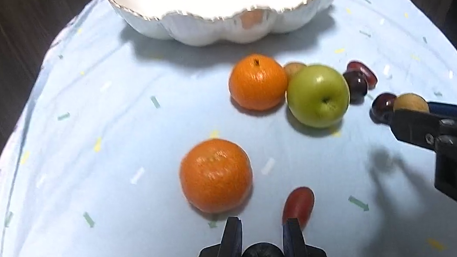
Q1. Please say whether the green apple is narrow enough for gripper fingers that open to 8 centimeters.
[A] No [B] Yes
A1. [B]

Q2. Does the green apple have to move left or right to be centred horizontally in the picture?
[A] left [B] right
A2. [A]

